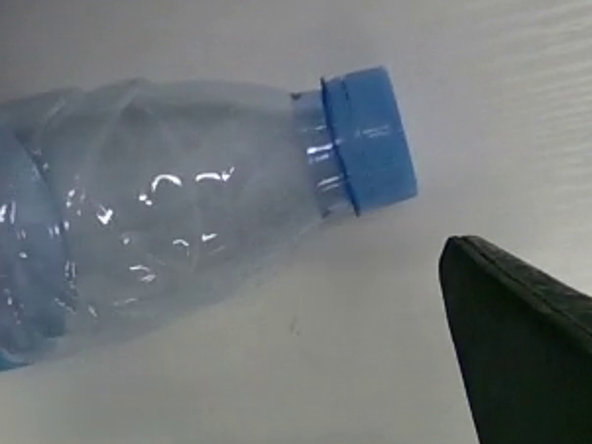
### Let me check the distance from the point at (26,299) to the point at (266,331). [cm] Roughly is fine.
7

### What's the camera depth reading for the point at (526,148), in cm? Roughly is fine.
19

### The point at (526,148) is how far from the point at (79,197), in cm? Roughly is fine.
11

